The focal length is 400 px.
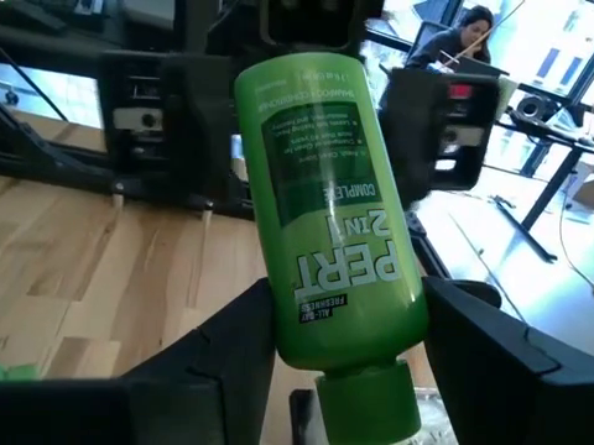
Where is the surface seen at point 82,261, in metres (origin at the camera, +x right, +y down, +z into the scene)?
(-0.212, 0.039, 0.406)

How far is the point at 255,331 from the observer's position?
7.8 cm

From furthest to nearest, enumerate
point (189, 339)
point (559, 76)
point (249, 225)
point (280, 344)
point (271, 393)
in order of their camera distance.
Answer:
point (559, 76), point (249, 225), point (271, 393), point (280, 344), point (189, 339)

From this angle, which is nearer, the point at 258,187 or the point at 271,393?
the point at 258,187

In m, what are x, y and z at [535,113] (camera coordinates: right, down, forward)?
(1.470, -0.676, 2.393)

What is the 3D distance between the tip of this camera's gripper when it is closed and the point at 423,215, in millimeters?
2774

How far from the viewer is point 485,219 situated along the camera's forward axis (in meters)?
2.996

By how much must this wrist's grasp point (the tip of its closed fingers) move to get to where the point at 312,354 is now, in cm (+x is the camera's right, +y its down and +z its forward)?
(-1.2, 1.1, -1.9)

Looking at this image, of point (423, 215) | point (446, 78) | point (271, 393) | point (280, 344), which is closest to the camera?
point (280, 344)

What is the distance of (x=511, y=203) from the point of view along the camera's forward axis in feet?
11.001

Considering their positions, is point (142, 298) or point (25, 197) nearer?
point (142, 298)

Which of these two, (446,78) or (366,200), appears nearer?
(366,200)

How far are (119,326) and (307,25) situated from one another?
0.295m

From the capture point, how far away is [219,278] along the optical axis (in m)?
0.439

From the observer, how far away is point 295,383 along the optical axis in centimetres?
35.3

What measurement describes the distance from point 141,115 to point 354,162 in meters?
0.116

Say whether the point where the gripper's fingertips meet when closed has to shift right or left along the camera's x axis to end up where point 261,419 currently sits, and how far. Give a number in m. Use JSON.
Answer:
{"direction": "left", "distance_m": 0.023}

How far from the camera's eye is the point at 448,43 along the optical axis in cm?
241.7

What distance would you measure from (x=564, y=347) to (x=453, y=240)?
2676 millimetres

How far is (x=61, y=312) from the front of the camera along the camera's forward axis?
1.151 ft

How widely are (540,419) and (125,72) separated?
7.00 inches

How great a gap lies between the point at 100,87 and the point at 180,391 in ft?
0.533

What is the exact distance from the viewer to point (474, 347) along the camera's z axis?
0.240 feet

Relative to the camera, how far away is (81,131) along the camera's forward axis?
61.6 cm

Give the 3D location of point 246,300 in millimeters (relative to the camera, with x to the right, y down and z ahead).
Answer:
(-11, 17, 89)

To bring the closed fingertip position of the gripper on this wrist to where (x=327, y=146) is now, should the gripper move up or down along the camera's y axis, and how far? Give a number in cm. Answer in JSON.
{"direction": "up", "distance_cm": 3.7}

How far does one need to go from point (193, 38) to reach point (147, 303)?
0.279 meters
